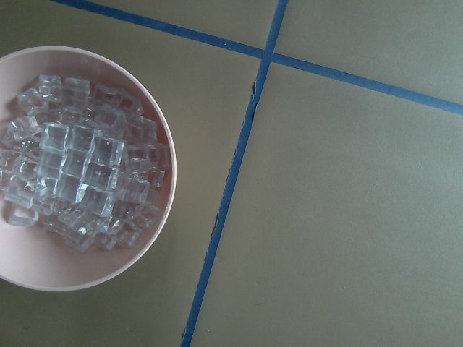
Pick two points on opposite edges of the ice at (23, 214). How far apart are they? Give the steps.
Real span ≈ 1.8 cm
Endpoints: (21, 225), (25, 208)
Span in the image = sqrt((25 - 21)^2 + (225 - 208)^2) = 17 px
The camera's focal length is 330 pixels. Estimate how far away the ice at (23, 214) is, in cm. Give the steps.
Distance from the camera = focal length * real span / span in the image = 330 * 1.8 / 17 = 34.9 cm
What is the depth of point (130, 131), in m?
0.32
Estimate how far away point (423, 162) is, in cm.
36.5
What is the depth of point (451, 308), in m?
0.37
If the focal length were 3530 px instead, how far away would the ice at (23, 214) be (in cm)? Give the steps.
Distance from the camera = focal length * real span / span in the image = 3530 * 1.8 / 17 = 373.8 cm
